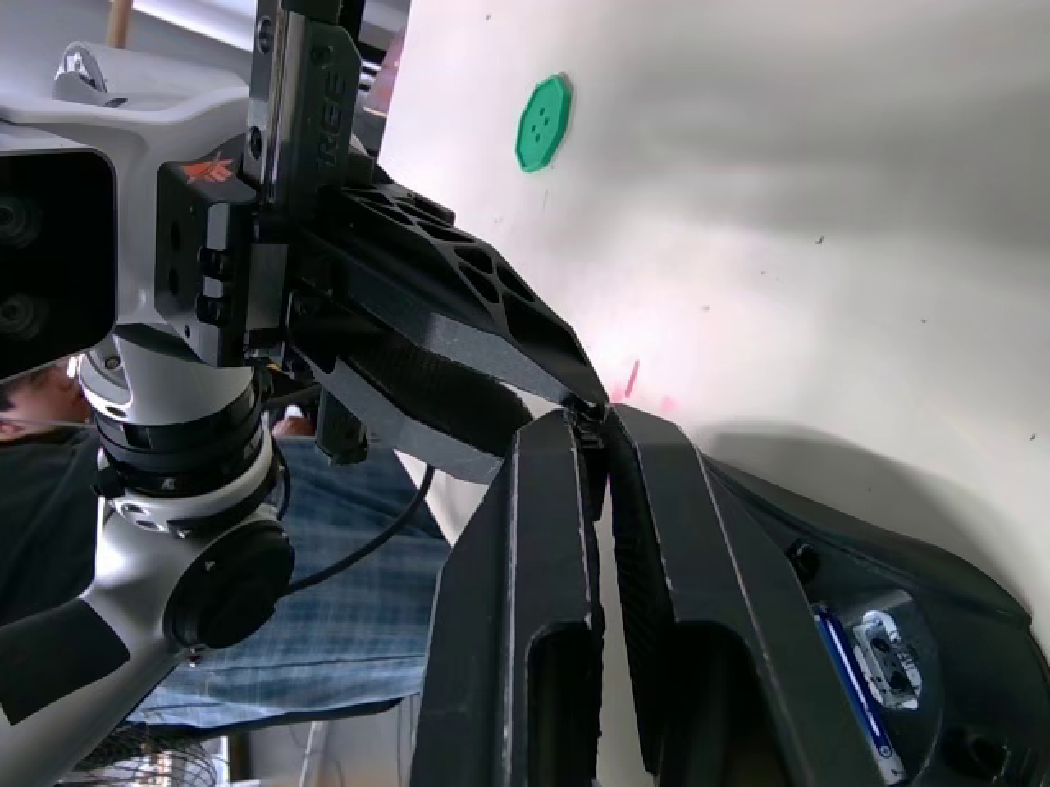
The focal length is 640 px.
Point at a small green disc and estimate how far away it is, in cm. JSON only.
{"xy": [545, 118], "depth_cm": 30.6}
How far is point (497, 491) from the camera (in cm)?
7.3
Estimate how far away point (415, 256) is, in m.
0.114
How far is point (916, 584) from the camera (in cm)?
12.5
